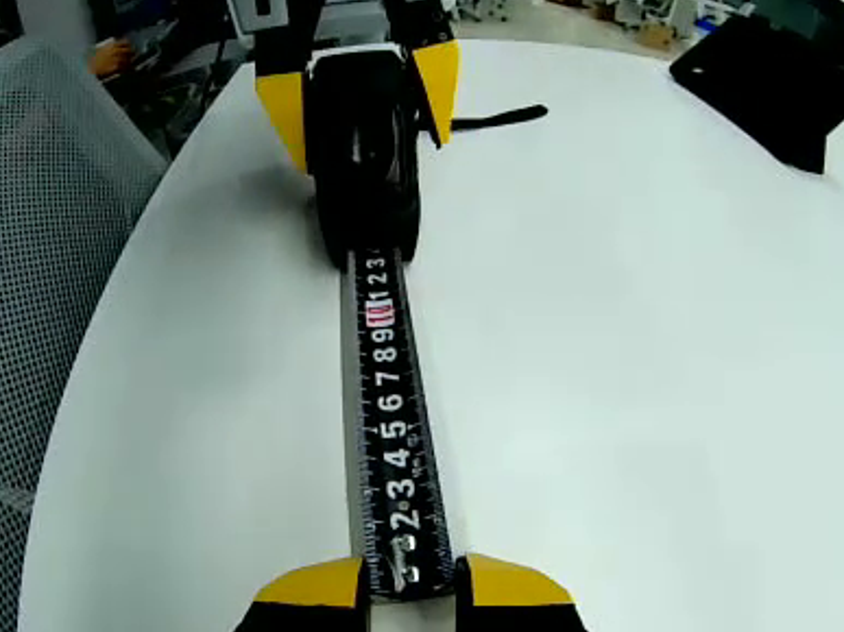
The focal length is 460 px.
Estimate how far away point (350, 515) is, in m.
0.136
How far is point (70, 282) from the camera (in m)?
0.223
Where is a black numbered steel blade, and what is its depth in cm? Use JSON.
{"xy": [406, 550], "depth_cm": 11.5}
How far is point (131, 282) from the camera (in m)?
0.209
